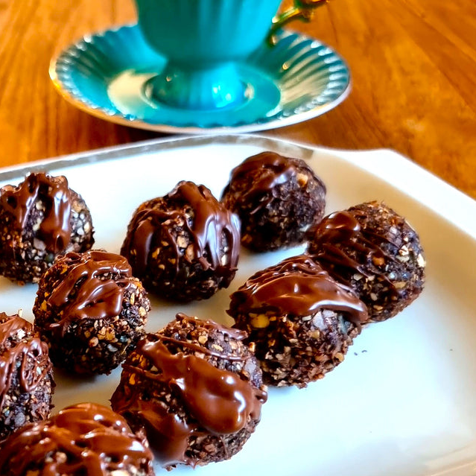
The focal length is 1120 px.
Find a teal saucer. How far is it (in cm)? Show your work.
Pixel: (263, 76)
Opposite edges: (52, 78), (349, 88)
Apparent size = √((349 − 52)² + (88 − 78)²) = 297 px
True size ≈ 13.2 cm
Distance = focal length × true size ÷ apparent size = 1120 × 13.2 ÷ 297 = 49.8 cm
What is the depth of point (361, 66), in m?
0.531
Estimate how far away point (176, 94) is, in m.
0.490
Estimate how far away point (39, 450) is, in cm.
32.2
